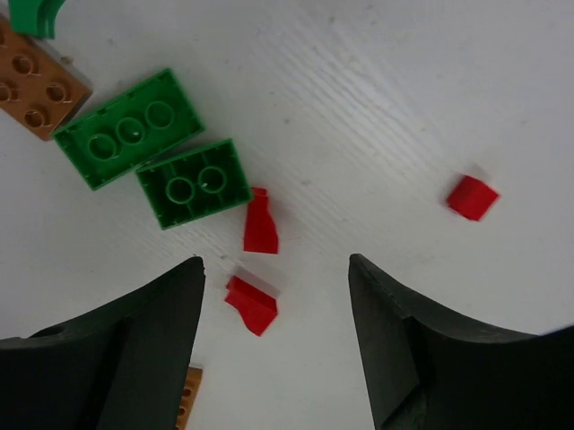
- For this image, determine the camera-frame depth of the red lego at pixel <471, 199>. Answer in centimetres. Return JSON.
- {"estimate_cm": 19.9}
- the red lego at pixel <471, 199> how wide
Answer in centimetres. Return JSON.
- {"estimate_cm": 2.2}
